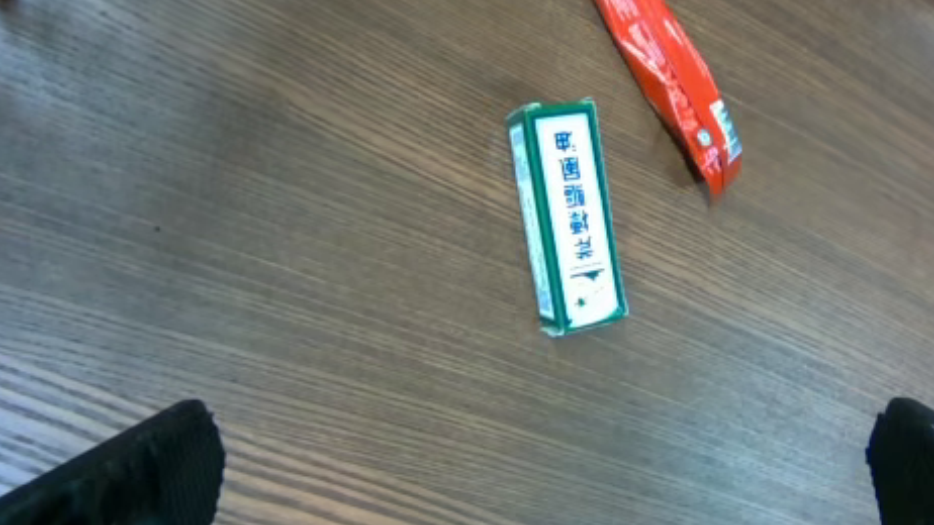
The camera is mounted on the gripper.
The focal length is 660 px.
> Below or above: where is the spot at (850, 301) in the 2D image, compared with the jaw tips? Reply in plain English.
In the 2D image, the spot at (850, 301) is above the jaw tips.
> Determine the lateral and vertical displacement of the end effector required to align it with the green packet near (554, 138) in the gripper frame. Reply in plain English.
To center the green packet near (554, 138) on the tool axis, the gripper moves 0.002m right and 0.023m down.
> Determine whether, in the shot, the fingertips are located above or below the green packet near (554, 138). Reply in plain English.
In the shot, the fingertips are below the green packet near (554, 138).
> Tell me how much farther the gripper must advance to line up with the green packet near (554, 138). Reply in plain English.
The forward distance from the fingertips along the gripper's pointing direction to the green packet near (554, 138) is 0.184m.
